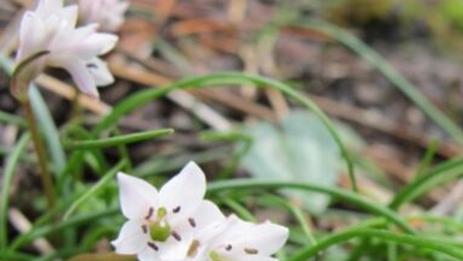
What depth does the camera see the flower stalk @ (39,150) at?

~148 mm

